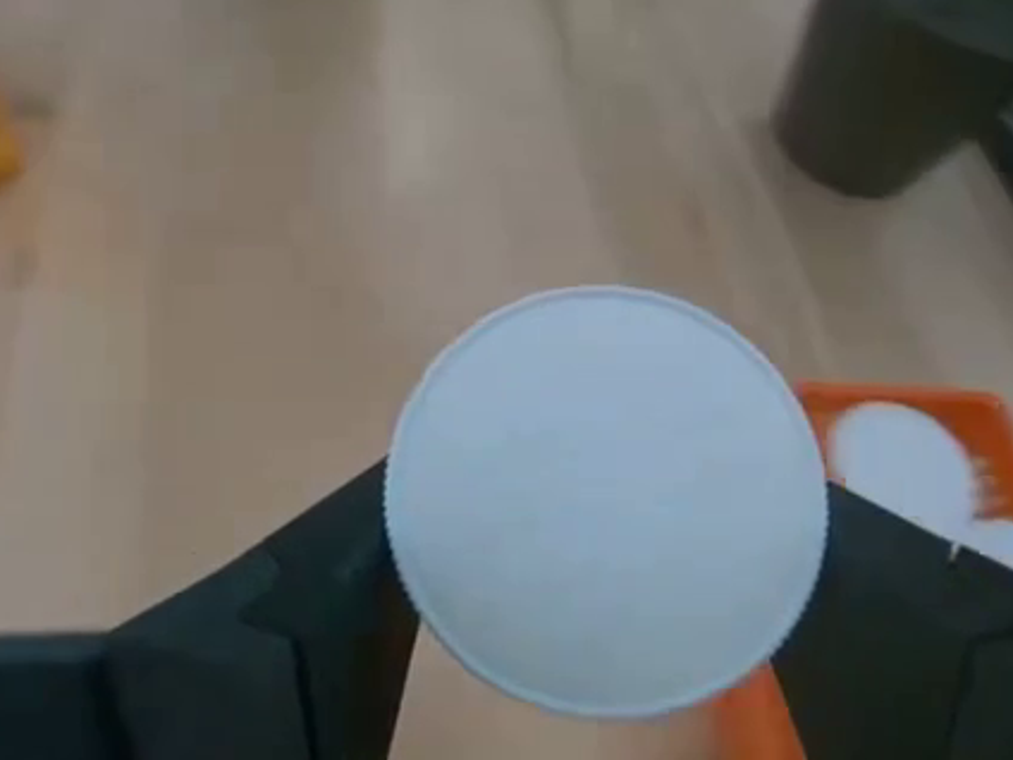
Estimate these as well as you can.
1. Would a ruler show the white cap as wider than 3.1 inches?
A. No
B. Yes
A
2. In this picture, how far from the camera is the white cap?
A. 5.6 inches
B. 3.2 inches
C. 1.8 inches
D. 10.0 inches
B
